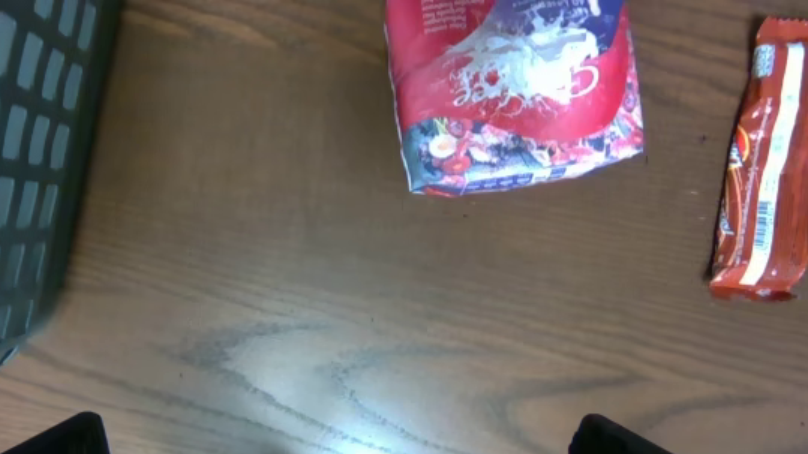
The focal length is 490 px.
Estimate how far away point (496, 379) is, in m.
0.34
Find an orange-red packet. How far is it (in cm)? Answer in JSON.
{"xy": [759, 267], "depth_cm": 31.2}
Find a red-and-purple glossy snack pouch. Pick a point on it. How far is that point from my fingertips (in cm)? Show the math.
Where the fingertips would meet: at (329, 443), depth ≈ 9.5 cm
Red-and-purple glossy snack pouch: at (516, 75), depth ≈ 26.2 cm
Forward = object depth - fingertip depth = 26.2 - 9.5 = 16.7 cm
Right of the fingertips ≈ 9.9 cm
Down from the fingertips ≈ -13.9 cm
Straight-line distance = √(forward² + right² + down²) = √(16.7² + 9.9² + (-13.9)²) = 23.9 cm
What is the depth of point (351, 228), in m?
0.34
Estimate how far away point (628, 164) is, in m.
0.32
